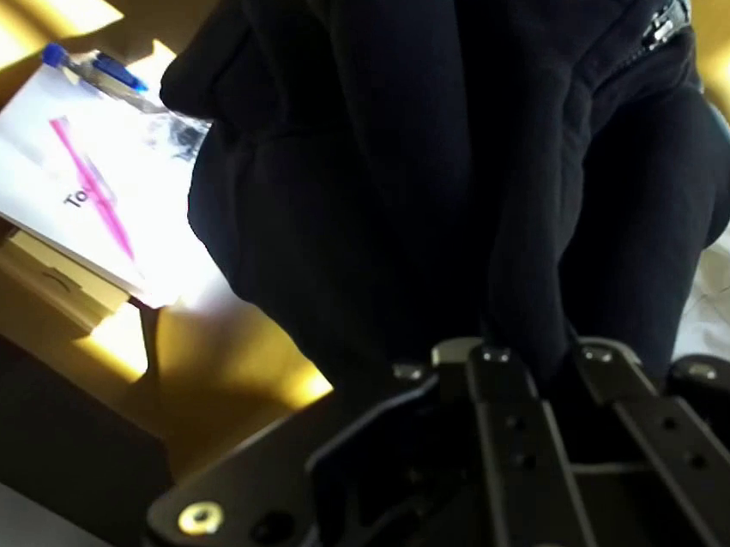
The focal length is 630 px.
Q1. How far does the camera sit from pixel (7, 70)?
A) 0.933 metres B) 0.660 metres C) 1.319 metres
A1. A) 0.933 metres

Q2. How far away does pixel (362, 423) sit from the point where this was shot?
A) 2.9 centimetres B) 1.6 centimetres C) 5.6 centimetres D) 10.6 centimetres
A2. D) 10.6 centimetres

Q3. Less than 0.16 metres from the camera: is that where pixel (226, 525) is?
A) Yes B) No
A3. A) Yes

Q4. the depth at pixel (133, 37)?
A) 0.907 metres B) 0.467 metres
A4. A) 0.907 metres

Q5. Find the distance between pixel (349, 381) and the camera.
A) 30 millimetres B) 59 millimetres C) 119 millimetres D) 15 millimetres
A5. C) 119 millimetres

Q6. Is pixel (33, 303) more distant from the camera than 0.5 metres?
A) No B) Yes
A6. B) Yes

